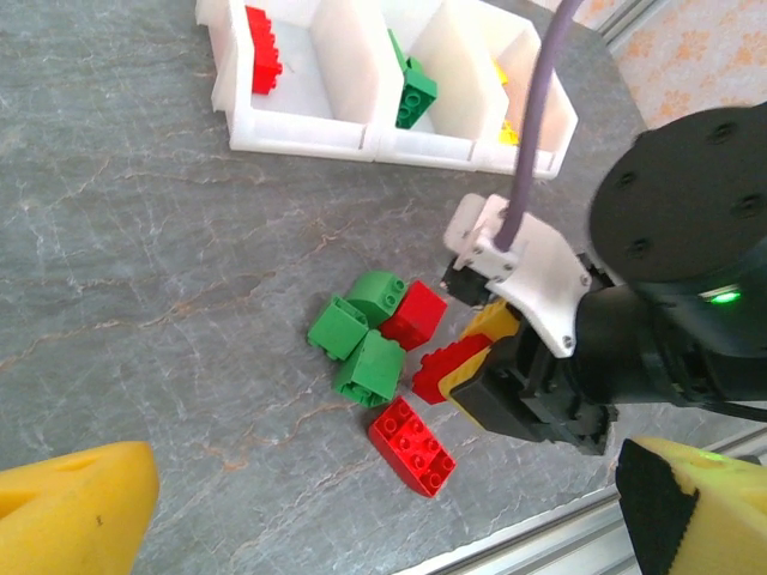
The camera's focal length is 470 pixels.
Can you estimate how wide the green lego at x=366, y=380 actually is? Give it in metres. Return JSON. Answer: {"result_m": 0.035}
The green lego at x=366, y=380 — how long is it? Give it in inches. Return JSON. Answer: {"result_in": 2.0}
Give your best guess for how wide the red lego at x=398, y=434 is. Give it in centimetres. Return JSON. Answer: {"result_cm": 3.5}
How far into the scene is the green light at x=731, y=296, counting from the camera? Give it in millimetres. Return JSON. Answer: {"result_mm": 126}
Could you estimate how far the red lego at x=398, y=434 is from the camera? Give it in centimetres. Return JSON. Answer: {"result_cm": 31.6}
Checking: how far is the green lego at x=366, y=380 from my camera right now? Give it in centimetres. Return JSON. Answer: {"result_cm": 30.6}
